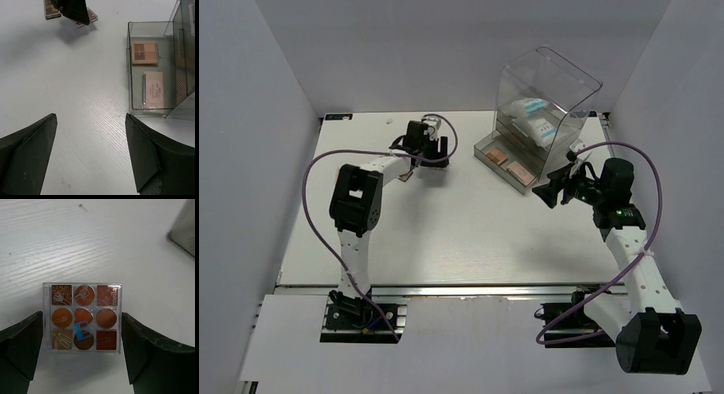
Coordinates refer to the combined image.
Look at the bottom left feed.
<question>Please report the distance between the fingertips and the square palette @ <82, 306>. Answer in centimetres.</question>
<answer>approx. 1.9 centimetres</answer>
